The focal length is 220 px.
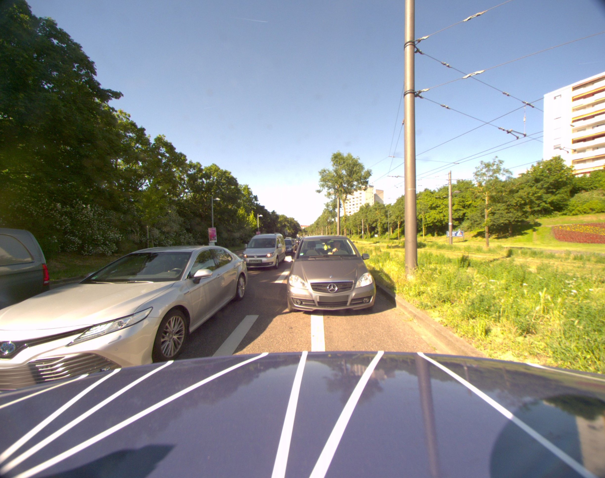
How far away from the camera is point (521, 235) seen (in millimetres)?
33310

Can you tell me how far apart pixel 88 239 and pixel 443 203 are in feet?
182

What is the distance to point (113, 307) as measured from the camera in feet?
8.97

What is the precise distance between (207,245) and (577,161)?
92.9 meters

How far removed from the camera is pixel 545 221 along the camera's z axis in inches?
1384

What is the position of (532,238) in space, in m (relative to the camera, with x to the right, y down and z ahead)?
(32.81, -0.09, 31.50)

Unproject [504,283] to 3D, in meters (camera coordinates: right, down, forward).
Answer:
(5.15, 1.14, 5.65)

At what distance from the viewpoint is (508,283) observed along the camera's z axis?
4855mm

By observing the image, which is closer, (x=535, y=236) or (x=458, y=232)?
(x=535, y=236)

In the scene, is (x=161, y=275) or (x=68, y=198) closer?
(x=161, y=275)

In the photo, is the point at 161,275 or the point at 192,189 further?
the point at 192,189

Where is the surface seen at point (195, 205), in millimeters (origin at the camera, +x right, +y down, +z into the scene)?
(-14117, -4350, 29767)

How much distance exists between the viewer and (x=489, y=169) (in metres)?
19.5

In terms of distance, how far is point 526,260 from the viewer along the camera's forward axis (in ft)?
41.9

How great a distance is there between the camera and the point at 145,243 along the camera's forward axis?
19152mm

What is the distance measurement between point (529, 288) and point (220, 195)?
3169cm

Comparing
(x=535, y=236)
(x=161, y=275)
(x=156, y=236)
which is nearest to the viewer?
(x=161, y=275)

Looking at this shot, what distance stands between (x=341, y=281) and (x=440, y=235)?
5427cm

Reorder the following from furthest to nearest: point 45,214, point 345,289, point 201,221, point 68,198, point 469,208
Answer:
1. point 469,208
2. point 201,221
3. point 68,198
4. point 45,214
5. point 345,289

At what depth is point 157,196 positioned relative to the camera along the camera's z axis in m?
18.6

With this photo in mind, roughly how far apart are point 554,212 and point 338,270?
5022 centimetres

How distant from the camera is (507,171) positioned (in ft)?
57.1

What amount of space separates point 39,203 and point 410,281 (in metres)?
20.6
